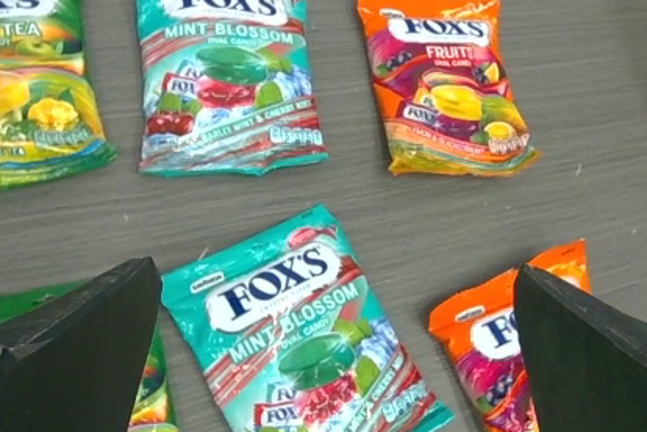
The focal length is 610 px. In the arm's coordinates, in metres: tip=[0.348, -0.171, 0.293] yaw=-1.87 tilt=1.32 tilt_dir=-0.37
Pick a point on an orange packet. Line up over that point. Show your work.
Orange packet: at (452, 116)
Spot straight below the gripper: (207, 400)
Offset right in the picture ≈ 0.168 m
Offset up in the picture ≈ 0.222 m
Picture right, in the arm's axes = (cos(yaw), sin(yaw)) = (cos(-1.87), sin(-1.87)) = (-0.295, -0.956)
Picture up, in the arm's axes = (-sin(yaw), cos(yaw)) = (0.956, -0.295)
Move = offset right × picture right + offset up × picture up = 0.168 × (-0.295, -0.956) + 0.222 × (0.956, -0.295) = (0.163, -0.226) m
Target = tip + move = (0.348, -0.171) + (0.163, -0.226) = (0.511, -0.397) m
Distance to move = √(0.163² + (-0.226)²) = 0.279 m
Already lined up (within 0.02 m)? 0.279 ≥ 0.02, so no
